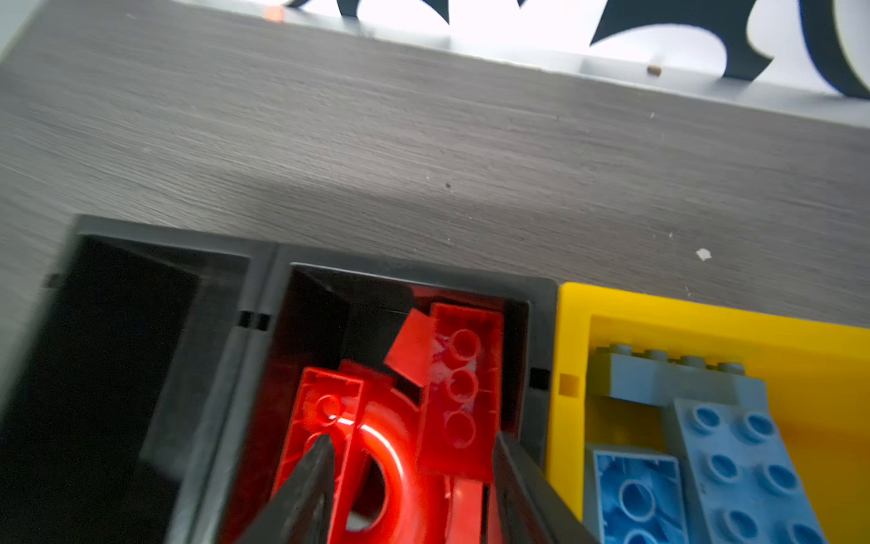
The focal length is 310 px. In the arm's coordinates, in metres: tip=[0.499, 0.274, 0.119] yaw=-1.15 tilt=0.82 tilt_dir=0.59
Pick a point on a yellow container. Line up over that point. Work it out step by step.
Yellow container: at (756, 342)
Spot straight below the gripper: (428, 433)
Error right in the image: about 0.116 m
Error up in the image: about 0.028 m
Image right, in the arm's axes = (cos(yaw), sin(yaw)) = (cos(-1.15), sin(-1.15)) = (0.408, -0.913)
Image up, in the arm's axes = (-sin(yaw), cos(yaw)) = (0.913, 0.408)
Move = error right * image right + error up * image up = 0.116 * (0.408, -0.913) + 0.028 * (0.913, 0.408) = (0.073, -0.094) m
New position = tip + move = (0.499, 0.274) + (0.073, -0.094) = (0.572, 0.180) m
Length of the move = sqrt(0.073^2 + (-0.094)^2) = 0.119 m
Lined up before moving (within 0.02 m)? 0.119 >= 0.02, so no
